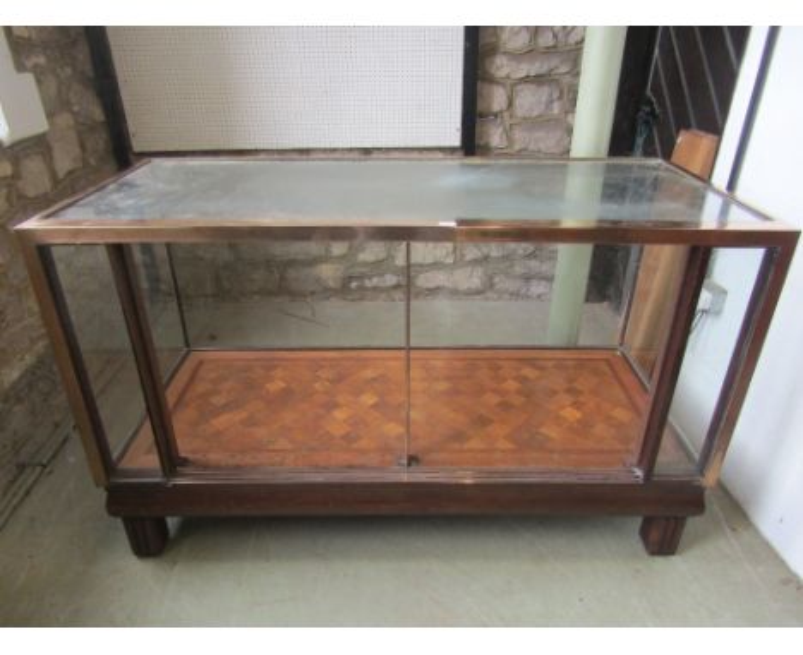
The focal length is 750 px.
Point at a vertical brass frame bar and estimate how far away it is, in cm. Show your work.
Pixel: (69, 359)
Endpoints: (26, 239), (107, 484)
Size in pixels = sqrt((107 - 26)**2 + (484 - 239)**2) = 258 px
Physical size ~ 48.3 cm
Distance = focal length * physical size / size in pixels = 750 * 48.3 / 258 = 140.4 cm
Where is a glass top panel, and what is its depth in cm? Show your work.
Pixel: (412, 194)
Endpoints: (62, 210), (757, 215)
Size in pixels = sqrt((757 - 62)**2 + (215 - 210)**2) = 695 px
Physical size ~ 138.8 cm
Distance = focal length * physical size / size in pixels = 750 * 138.8 / 695 = 149.8 cm
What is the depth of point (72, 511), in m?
1.775
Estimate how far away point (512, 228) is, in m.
1.295
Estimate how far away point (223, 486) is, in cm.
155.2
